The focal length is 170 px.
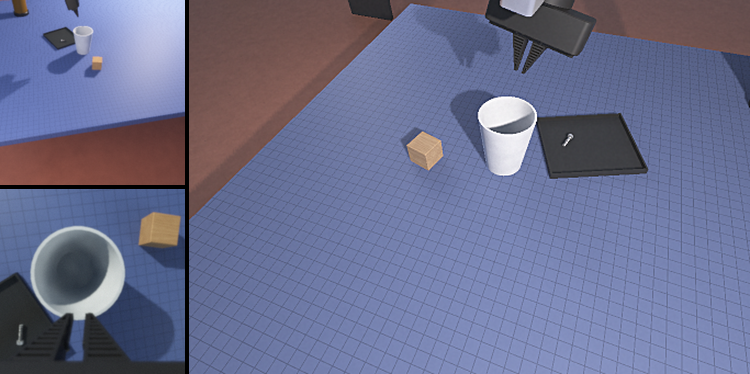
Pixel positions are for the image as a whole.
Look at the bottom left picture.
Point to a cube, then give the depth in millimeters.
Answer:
[160,230], 237 millimeters

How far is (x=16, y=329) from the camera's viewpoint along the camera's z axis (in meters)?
0.263

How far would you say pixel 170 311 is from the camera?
0.297 meters

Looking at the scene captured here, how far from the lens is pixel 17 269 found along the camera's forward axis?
0.842ft

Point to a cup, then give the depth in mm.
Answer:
[77,272], 265 mm

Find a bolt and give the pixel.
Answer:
(21, 335)

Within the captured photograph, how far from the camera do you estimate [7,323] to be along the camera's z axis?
260 millimetres

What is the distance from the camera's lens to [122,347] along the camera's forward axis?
29.2 cm

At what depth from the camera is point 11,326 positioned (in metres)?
0.261

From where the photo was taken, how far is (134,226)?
27.3 cm

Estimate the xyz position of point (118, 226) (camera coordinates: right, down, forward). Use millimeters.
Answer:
(40, -88, 270)

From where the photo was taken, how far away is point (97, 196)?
0.261 meters
